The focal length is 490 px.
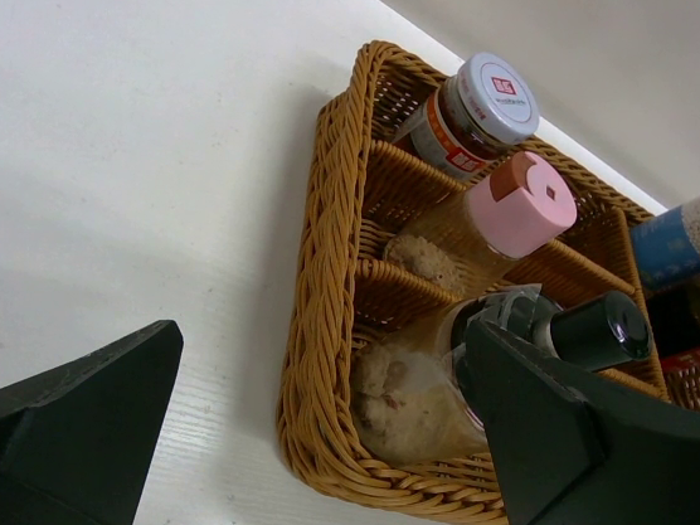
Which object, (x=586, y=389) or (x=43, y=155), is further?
(x=43, y=155)

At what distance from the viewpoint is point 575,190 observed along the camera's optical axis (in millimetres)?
430

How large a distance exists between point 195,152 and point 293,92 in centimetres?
10.6

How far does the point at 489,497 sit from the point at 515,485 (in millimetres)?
124

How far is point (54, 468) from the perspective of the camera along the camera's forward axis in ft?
0.28

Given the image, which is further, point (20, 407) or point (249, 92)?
point (249, 92)

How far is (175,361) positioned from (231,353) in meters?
0.10

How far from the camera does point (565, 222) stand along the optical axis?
0.820 feet

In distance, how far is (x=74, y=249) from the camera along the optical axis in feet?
0.74

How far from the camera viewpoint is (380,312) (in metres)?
0.27

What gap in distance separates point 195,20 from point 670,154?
1.995 ft

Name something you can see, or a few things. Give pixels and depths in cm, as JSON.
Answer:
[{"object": "red-and-white lid", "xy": [491, 95], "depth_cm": 29.7}, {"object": "pink-lidded jar", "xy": [518, 208], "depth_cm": 24.3}]

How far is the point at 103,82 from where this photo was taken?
276 mm

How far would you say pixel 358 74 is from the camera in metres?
0.30

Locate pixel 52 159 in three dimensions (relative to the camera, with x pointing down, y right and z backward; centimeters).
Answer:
(-5.1, -14.8, -24.0)

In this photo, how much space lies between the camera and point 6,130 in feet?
0.77

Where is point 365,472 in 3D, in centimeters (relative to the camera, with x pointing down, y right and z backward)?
(8.2, 0.6, -19.0)
